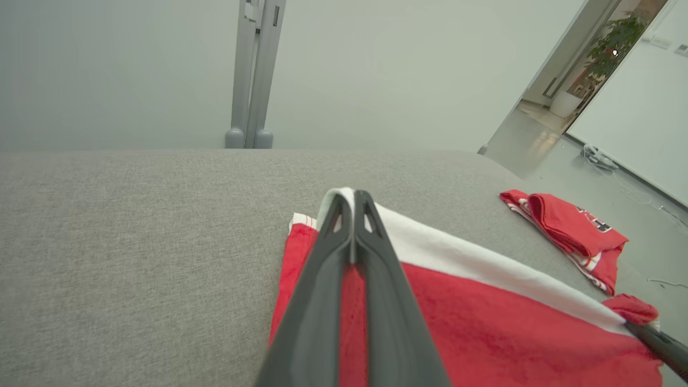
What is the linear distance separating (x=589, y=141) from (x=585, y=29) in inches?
65.23

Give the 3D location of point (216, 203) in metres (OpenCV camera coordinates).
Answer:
(-0.116, 0.017, 0.237)

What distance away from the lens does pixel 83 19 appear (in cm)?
37.4

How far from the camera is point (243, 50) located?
505 mm

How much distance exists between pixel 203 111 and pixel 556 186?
2305 millimetres

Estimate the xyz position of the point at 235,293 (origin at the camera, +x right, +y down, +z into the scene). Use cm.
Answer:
(-7.4, 7.4, 17.7)

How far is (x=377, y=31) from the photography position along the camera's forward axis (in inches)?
23.58

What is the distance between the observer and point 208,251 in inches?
7.70

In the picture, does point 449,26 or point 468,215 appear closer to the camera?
point 468,215

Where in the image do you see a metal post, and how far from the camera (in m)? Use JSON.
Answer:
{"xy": [243, 79], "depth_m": 0.539}

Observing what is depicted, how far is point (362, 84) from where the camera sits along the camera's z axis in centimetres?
67.3

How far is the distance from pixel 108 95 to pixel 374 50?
55.0 centimetres

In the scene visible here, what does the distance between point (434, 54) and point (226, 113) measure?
22.05 inches

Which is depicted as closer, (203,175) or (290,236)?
(290,236)

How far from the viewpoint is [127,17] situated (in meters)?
0.397

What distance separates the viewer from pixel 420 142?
93.3cm

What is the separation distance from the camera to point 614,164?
2683mm

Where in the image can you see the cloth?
(483, 322)
